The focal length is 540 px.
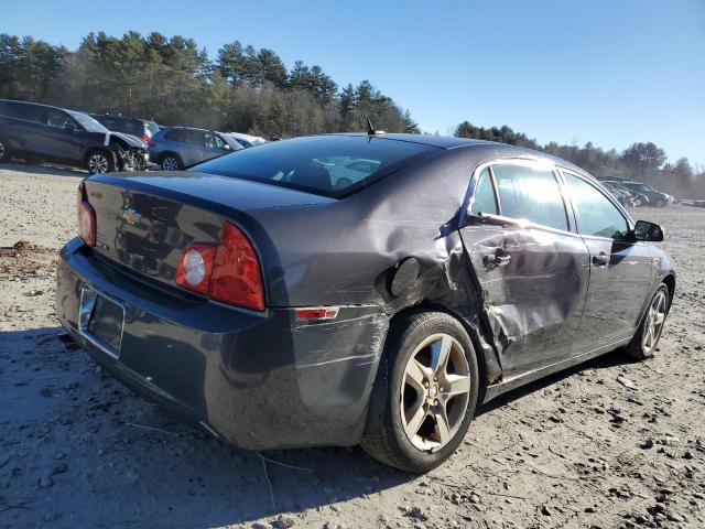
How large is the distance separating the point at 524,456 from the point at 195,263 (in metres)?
1.95

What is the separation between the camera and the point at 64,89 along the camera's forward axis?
210ft

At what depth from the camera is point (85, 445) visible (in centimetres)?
238

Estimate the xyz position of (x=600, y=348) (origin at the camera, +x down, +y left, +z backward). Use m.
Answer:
(0.60, -1.78, -3.84)

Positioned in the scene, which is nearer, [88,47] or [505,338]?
[505,338]

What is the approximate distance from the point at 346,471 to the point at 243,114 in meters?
66.3

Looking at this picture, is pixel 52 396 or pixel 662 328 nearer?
pixel 52 396

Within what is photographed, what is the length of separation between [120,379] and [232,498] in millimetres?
672

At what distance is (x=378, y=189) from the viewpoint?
239cm

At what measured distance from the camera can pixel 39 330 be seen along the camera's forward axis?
3605 millimetres

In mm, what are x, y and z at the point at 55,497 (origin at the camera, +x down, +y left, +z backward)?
(883, 1125, -2029)

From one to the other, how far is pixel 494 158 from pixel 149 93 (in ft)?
226

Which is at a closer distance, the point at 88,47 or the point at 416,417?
the point at 416,417

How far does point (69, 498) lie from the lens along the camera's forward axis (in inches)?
80.0

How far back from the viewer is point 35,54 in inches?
2554

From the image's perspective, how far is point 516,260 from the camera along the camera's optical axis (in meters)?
2.86

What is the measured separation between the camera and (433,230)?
248 centimetres

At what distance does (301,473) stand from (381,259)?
104 centimetres

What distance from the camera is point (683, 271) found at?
383 inches

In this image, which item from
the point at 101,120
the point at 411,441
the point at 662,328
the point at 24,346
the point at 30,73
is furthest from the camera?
the point at 30,73

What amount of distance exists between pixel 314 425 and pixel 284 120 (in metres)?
62.2

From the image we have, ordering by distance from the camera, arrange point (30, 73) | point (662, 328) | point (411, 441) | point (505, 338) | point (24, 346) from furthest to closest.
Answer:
point (30, 73), point (662, 328), point (24, 346), point (505, 338), point (411, 441)

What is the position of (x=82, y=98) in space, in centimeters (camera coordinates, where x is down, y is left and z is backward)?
(-1994, 3252, -6438)
